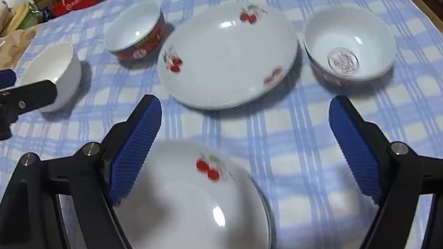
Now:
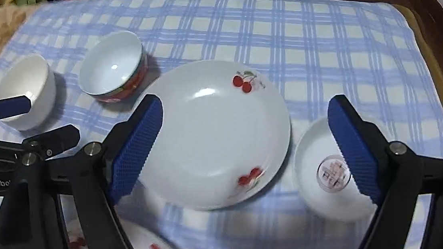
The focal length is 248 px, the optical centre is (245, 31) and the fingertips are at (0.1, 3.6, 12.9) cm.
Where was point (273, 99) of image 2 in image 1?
[277, 19]
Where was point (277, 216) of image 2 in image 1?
[306, 107]
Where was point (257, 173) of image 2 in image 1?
[278, 72]
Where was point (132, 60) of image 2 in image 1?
[152, 19]
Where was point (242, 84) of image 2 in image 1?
[248, 17]
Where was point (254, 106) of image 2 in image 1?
[262, 29]
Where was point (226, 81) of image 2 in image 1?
[234, 18]
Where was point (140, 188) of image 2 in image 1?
[176, 109]
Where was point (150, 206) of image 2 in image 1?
[189, 126]
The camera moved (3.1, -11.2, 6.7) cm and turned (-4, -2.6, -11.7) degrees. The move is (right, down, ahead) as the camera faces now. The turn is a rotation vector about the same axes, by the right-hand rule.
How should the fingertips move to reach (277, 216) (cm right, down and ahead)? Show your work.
In image 1: (306, 107)
Lens distortion: too large to triangulate
Depth ≈ 20.2 cm
Right of the camera ≈ 3.3 cm
Down from the camera ≈ 19.2 cm
Offset = (right, down, depth) - fingertips = (3.3, 19.2, 20.2) - (0.1, 3.6, 12.9) = (3.2, 15.6, 7.3) cm
Would the fingertips close on that exact spot? no
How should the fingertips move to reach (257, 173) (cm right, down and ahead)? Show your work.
In image 1: (278, 72)
Lens distortion: too large to triangulate
Depth ≈ 22.5 cm
Right of the camera ≈ 1.2 cm
Down from the camera ≈ 14.6 cm
Offset = (right, down, depth) - fingertips = (1.2, 14.6, 22.5) - (0.1, 3.6, 12.9) = (1.1, 11.0, 9.6) cm
Would the fingertips close on that exact spot? no
